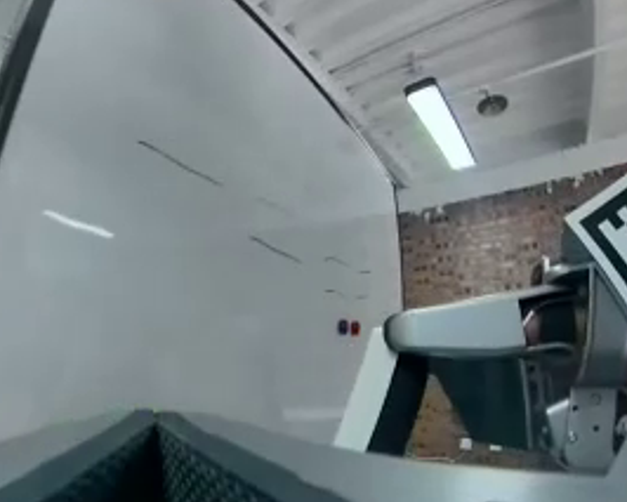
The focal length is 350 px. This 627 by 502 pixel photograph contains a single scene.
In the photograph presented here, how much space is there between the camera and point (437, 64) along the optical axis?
8.386ft

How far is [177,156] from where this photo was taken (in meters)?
0.354

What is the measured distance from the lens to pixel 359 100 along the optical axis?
2959 mm

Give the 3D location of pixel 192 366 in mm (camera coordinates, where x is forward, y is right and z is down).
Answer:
(344, -117, 121)

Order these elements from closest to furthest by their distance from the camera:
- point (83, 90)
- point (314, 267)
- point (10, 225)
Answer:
point (10, 225), point (83, 90), point (314, 267)

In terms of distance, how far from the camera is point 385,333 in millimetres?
242

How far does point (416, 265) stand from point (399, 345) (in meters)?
3.913

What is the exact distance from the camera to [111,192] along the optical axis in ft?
0.889

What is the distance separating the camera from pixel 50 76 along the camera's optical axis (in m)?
0.219

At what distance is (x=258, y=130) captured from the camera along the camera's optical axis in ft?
1.707

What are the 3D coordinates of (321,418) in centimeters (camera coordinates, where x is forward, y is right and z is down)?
(62.1, 2.8, 28.9)

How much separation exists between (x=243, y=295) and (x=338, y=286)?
0.322 m

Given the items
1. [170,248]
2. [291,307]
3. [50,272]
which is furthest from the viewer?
[291,307]

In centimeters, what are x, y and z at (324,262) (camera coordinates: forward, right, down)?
(68.1, 1.9, 2.1)

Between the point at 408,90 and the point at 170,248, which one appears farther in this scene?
the point at 408,90

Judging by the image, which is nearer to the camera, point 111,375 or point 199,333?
point 111,375

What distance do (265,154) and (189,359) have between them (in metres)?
0.324

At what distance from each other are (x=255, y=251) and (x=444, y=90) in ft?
9.569

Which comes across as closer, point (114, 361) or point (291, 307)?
point (114, 361)

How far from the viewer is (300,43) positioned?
2.258 m

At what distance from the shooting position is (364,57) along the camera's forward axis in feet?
8.093

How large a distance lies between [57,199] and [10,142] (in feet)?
0.193

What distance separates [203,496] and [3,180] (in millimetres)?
245
